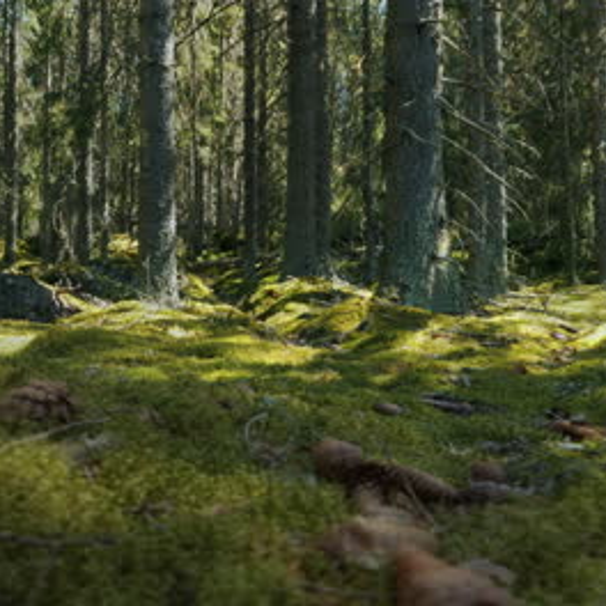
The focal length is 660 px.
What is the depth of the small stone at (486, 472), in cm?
249.9
